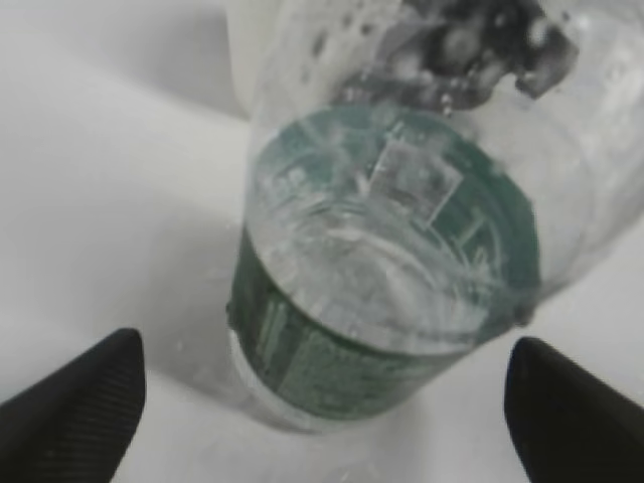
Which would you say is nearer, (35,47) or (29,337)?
(29,337)

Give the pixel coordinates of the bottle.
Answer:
(387,301)

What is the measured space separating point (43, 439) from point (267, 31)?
6.38 inches

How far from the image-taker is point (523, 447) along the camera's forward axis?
11.2 centimetres

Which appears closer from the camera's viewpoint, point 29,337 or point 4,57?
point 29,337

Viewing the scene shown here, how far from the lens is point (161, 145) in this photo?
7.64 inches

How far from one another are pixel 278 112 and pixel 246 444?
0.129 meters

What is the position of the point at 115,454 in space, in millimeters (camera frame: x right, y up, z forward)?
(-43, -48, 104)

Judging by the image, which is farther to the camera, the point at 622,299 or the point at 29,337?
the point at 622,299

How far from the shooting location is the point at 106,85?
0.207m

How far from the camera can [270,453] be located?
0.459 feet

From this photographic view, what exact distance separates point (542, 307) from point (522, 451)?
0.082m

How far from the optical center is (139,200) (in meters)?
0.178

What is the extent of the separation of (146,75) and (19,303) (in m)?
0.109

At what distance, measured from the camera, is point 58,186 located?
0.577ft

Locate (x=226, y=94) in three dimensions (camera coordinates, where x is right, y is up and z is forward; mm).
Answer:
(-42, 57, 216)

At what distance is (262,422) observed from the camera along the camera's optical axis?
144 mm

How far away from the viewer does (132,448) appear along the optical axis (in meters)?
0.135
